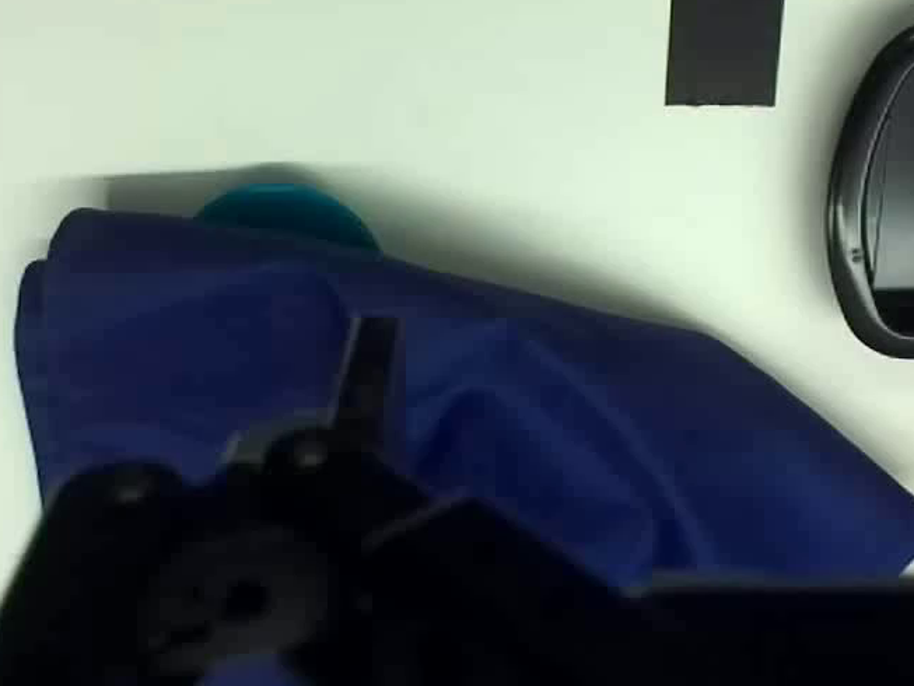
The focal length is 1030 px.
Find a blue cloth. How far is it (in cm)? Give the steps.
Location: (594, 417)
Endpoints: (15, 340), (898, 484)
Span in the image = √((898 - 15)² + (484 - 340)²) = 895 px
Actual span ≈ 41.7 cm
Distance from the camera = focal length · actual span / span in the image = 1030 · 41.7 / 895 = 48.0 cm
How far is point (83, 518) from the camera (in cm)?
10.3
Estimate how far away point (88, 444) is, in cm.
49.0
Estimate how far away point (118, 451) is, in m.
0.492
